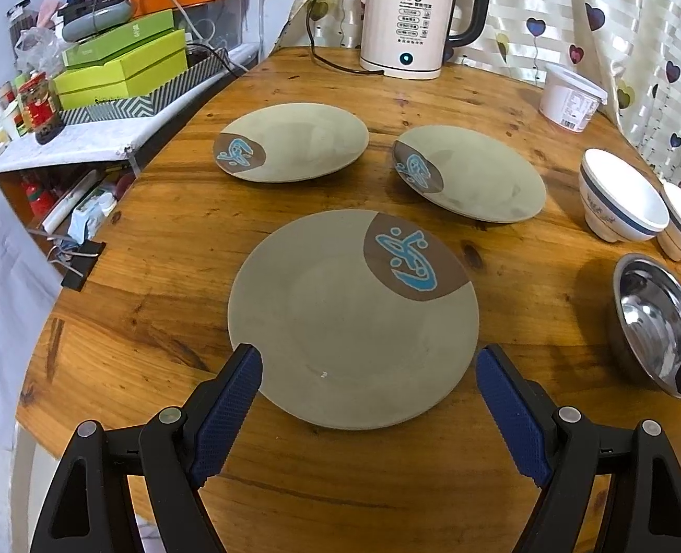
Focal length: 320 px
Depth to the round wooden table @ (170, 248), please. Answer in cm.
23 cm.
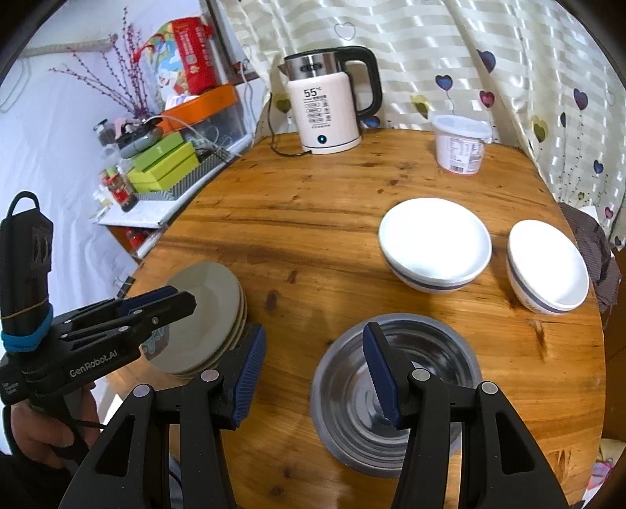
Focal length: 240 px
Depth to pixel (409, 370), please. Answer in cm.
8 cm.
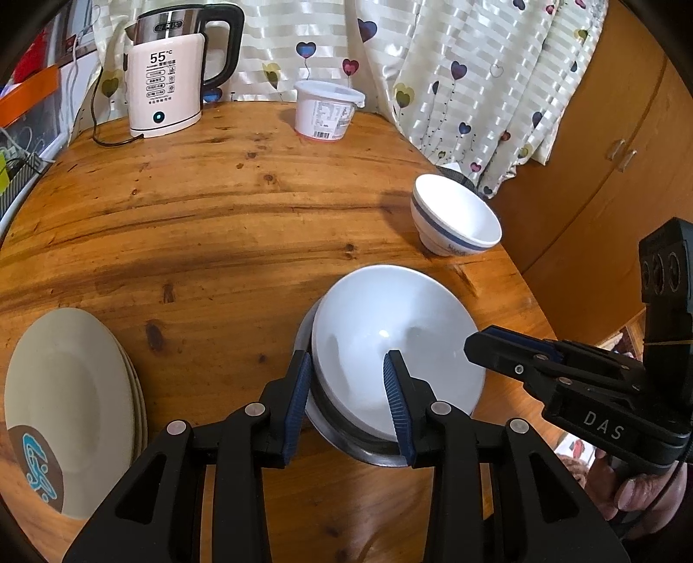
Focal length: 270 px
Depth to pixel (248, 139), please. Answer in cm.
35 cm.
